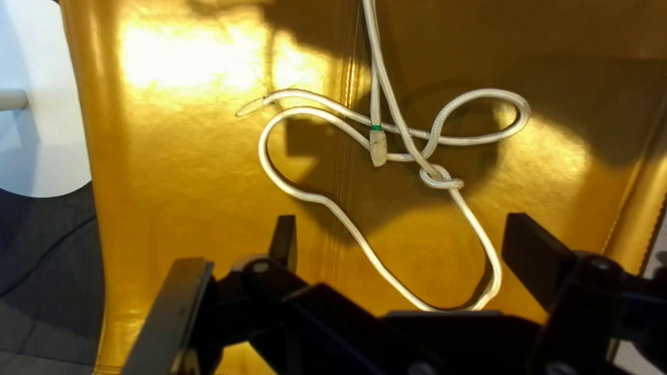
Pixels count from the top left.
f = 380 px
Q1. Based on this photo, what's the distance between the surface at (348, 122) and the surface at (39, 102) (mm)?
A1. around 1163 mm

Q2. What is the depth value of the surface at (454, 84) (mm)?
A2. around 282 mm

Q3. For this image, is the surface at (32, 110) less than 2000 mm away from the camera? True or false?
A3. true

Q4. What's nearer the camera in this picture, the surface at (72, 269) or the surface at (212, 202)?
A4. the surface at (212, 202)

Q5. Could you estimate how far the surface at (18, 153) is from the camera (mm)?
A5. around 1131 mm

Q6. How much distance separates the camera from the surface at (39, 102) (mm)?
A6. around 1079 mm

